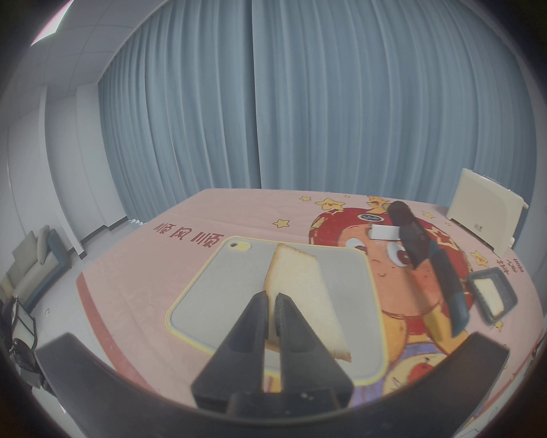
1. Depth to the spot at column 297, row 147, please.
It's about 34.7 inches away.
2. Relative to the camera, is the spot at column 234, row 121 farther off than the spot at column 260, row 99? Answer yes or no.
Yes
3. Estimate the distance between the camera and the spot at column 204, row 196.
Approximately 21.3 inches.
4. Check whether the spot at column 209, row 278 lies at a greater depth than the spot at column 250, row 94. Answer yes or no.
No
